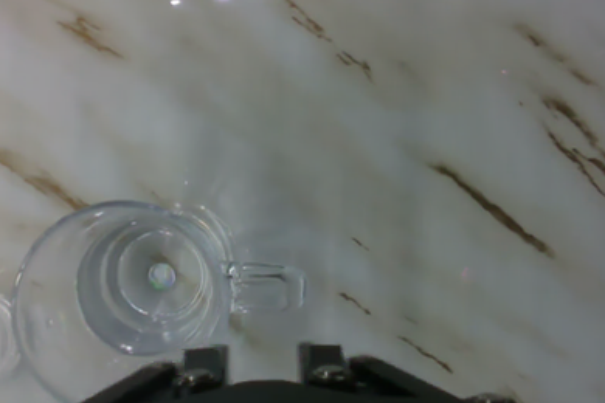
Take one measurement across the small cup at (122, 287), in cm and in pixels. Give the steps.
Physical span ≈ 13.9 cm
Edges: (16, 333), (228, 242)
Span in the image = sqrt((228 - 16)^2 + (333 - 242)^2) = 231 px
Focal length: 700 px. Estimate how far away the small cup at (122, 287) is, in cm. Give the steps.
Depth = focal length * physical span / span in the image = 700 * 13.9 / 231 = 42.1 cm
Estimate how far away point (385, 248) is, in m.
0.427
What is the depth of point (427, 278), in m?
0.427
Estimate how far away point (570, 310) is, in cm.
42.7
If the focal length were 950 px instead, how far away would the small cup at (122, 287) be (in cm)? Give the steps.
Depth = focal length * physical span / span in the image = 950 * 13.9 / 231 = 57.2 cm
